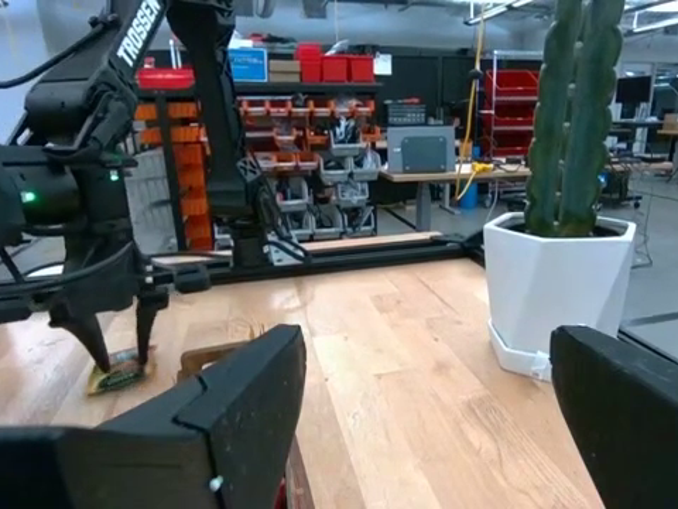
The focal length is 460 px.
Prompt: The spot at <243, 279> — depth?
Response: 70.4 cm.

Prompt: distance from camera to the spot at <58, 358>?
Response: 51.2 cm.

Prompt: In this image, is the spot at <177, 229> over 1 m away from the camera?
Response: Yes.

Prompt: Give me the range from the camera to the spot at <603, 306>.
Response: 37.8 cm.

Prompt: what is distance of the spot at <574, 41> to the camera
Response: 35.5 cm.

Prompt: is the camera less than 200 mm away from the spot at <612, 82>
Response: No.

